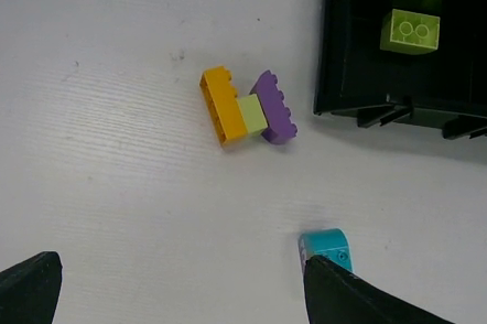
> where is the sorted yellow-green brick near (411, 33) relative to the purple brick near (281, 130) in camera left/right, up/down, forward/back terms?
12.7 cm right, then 9.6 cm up, then 2.5 cm forward.
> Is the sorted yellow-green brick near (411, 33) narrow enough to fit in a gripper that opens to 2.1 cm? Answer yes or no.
No.
